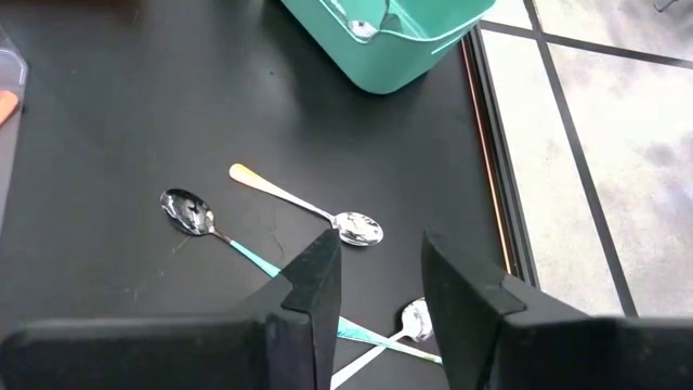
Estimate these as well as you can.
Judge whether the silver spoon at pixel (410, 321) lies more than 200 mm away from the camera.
yes
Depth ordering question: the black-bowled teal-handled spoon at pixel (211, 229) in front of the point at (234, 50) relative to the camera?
yes
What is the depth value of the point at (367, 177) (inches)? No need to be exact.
16 in
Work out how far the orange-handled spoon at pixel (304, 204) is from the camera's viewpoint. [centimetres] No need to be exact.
37 cm
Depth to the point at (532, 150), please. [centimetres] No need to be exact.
159 cm
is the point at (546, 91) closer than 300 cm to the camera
yes
